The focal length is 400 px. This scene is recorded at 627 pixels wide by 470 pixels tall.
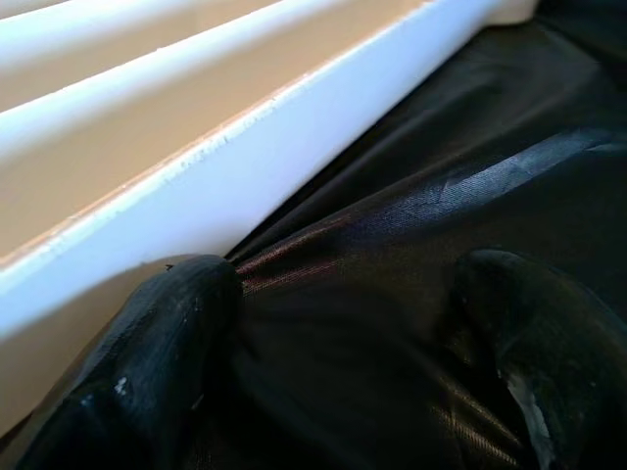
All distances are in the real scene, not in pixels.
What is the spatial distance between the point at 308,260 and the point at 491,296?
0.154 ft

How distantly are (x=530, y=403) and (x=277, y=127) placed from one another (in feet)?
0.256

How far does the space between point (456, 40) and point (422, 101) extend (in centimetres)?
4.1

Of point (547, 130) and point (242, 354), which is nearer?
point (242, 354)

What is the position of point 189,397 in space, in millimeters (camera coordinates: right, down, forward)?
(-23, 32, 74)

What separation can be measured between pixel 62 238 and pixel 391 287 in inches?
2.98

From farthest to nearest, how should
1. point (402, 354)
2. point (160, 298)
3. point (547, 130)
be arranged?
1. point (547, 130)
2. point (402, 354)
3. point (160, 298)

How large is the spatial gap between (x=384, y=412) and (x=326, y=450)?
0.052 feet

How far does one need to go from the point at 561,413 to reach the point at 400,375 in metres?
0.034

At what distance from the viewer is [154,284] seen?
2.87 inches

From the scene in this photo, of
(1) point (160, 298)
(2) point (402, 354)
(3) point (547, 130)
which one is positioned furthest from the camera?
(3) point (547, 130)

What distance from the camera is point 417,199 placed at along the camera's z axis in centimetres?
12.0

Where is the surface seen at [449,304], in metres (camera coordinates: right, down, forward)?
(0.035, 0.019, 0.102)

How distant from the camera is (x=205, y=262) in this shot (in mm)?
83

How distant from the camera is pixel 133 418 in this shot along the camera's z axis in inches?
2.31

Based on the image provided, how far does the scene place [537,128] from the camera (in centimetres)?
14.0

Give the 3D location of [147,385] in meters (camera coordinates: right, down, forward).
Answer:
(-0.025, 0.024, 0.060)

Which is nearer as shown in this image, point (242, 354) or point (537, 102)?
point (242, 354)

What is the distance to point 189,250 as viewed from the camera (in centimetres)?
9.6

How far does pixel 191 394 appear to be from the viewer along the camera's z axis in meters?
0.075

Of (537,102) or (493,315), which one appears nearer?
(493,315)

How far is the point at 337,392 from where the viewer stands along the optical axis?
8.8 centimetres

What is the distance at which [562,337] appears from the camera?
0.210 feet
